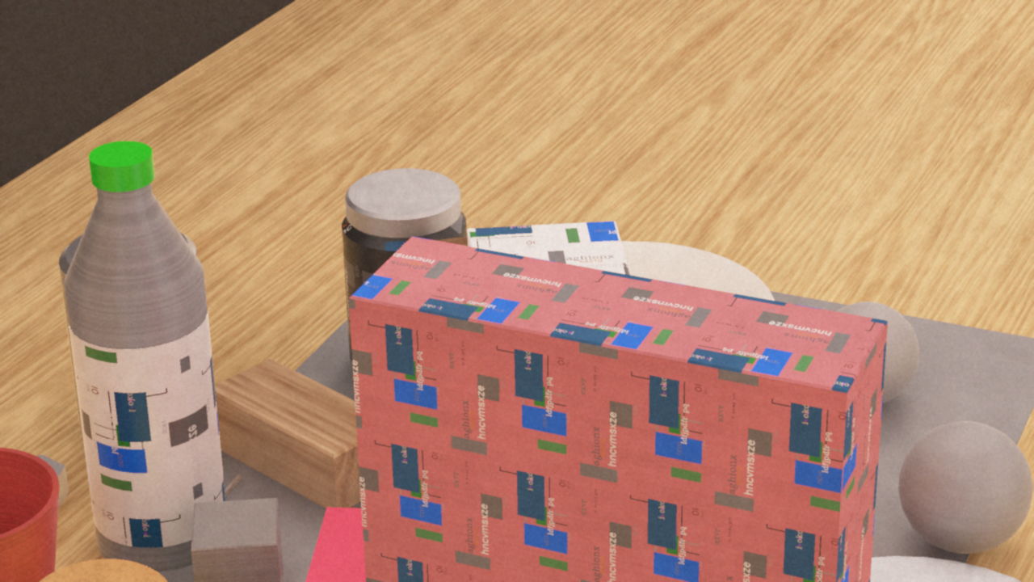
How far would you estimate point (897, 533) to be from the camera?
1159 mm

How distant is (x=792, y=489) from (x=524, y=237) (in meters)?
0.264

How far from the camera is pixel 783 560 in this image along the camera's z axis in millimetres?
787

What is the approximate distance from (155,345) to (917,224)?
593 millimetres

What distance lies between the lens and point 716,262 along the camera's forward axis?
1.387 meters

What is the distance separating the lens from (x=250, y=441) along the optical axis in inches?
47.83

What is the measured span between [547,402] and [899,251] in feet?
2.258

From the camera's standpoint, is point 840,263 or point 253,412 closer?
point 253,412

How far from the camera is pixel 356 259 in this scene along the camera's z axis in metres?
1.267

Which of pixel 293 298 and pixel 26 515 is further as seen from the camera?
pixel 293 298

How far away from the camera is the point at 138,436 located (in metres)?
1.102

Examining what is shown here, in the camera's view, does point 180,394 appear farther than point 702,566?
Yes

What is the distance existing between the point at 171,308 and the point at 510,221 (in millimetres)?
446

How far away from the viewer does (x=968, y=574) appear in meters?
1.097

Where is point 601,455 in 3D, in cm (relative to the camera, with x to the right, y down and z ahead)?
(3.0, 5.8, 79.8)

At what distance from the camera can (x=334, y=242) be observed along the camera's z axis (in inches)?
57.74

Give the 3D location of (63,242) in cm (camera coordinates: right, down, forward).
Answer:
(-29.8, -3.2, 147.5)
